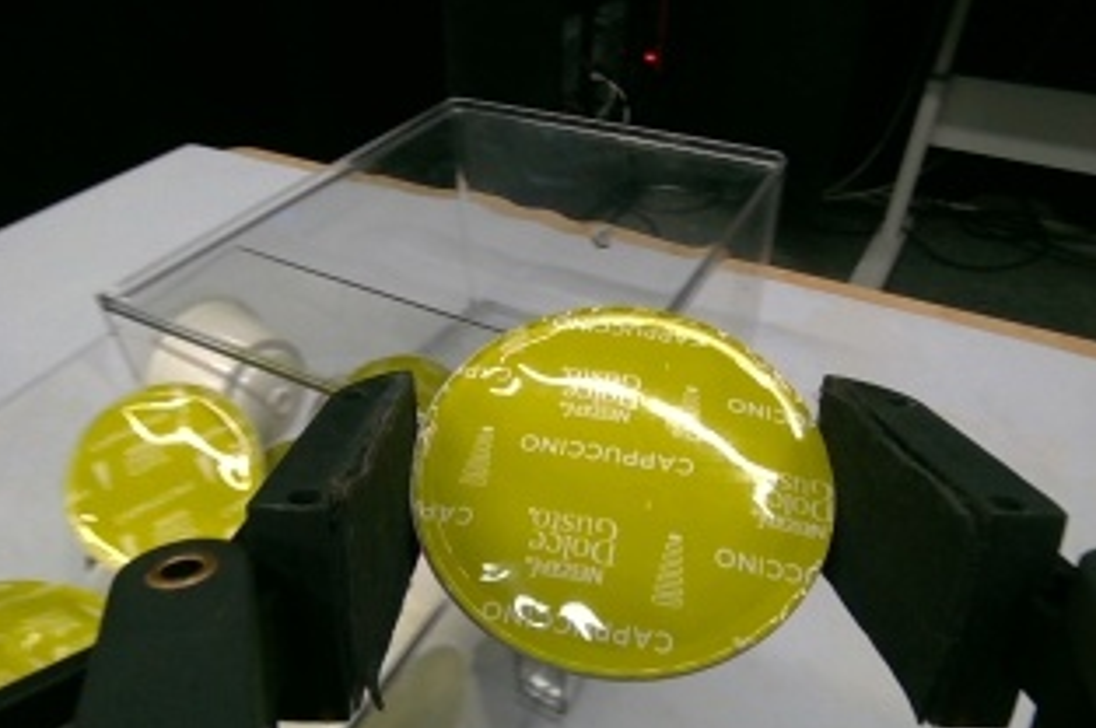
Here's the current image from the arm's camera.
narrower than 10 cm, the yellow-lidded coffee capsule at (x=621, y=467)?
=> Yes.
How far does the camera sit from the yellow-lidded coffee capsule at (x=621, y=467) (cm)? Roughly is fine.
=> Measured from the camera, the yellow-lidded coffee capsule at (x=621, y=467) is 9 cm away.
